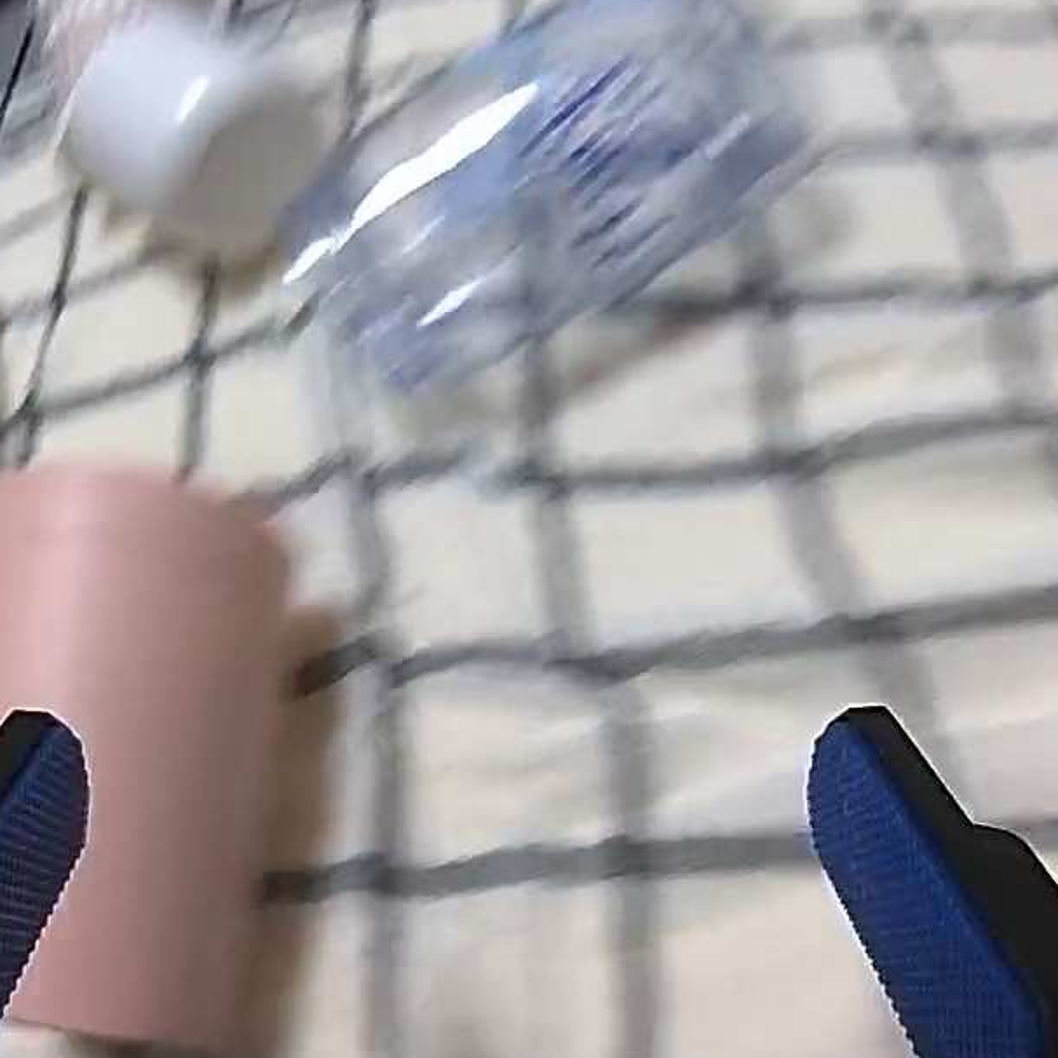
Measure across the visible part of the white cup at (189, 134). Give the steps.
Real span ≈ 5.7 cm
Opposite edges: (139, 213), (245, 47)
Apparent span = √((245 - 139)² + (213 - 47)²) = 197 px
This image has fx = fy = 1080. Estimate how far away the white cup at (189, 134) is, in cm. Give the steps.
Distance from the camera = focal length × real span / apparent span = 1080 × 5.7 / 197 = 31.2 cm
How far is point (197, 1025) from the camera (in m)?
0.18
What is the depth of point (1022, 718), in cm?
18.0
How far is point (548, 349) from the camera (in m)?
0.27
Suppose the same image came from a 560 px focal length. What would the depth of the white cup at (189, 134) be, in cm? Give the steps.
Distance from the camera = focal length × real span / apparent span = 560 × 5.7 / 197 = 16.2 cm
